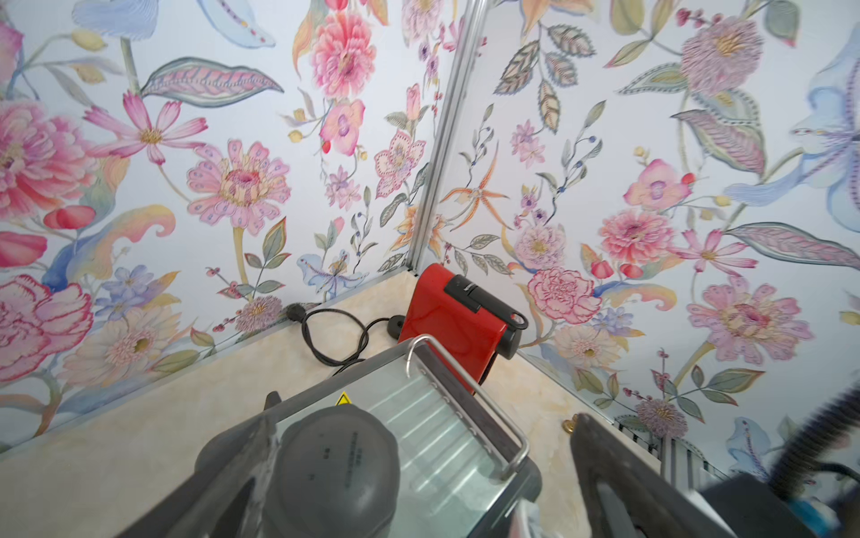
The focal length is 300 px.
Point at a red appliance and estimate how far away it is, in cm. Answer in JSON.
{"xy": [476, 326], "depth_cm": 51.4}
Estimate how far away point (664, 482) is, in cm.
6.9
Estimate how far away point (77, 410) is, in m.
0.43
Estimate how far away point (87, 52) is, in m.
0.29
